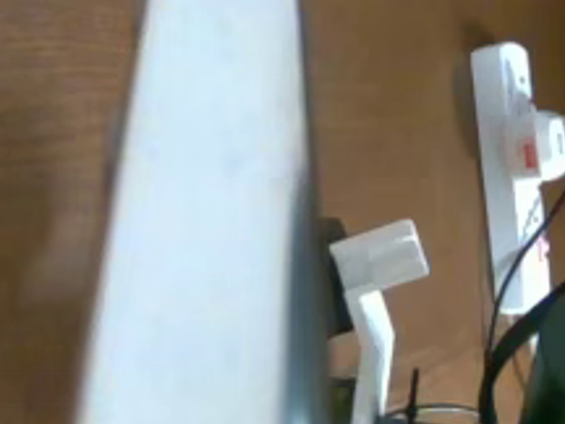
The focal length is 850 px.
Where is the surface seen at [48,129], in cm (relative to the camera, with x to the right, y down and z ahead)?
(-9.5, -3.3, 34.5)

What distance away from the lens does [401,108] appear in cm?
57.9

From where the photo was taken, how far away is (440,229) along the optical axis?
23.96 inches

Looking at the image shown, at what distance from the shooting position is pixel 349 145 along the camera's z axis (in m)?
0.524

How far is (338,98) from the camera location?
518 mm

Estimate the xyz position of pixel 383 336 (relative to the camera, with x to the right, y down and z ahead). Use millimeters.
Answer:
(36, 45, 305)

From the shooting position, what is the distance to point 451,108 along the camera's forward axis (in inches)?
25.21

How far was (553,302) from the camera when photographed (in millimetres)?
256

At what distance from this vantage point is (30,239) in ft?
1.085

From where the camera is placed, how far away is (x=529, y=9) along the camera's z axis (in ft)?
2.564

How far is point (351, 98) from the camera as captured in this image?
0.531 meters
